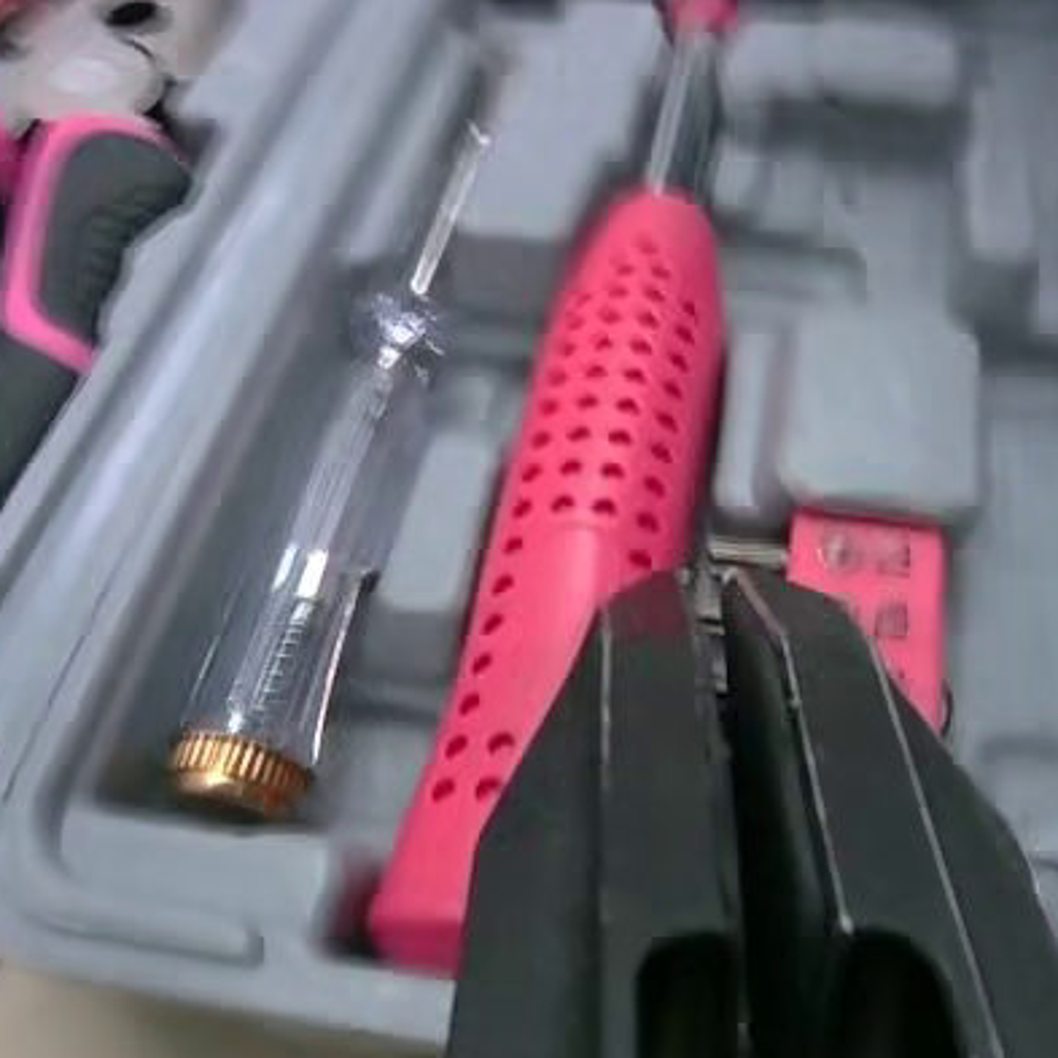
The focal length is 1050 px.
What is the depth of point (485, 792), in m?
0.094
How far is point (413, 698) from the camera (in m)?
0.115
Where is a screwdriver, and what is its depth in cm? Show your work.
Location: (612, 453)
Endpoints: (510, 461), (692, 517)
Apparent span = √((692 - 510)² + (517 - 461)²) = 190 px
Physical span ≈ 2.1 cm
Distance = focal length · physical span / apparent span = 1050 · 2.1 / 190 = 11.6 cm
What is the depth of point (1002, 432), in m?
0.135
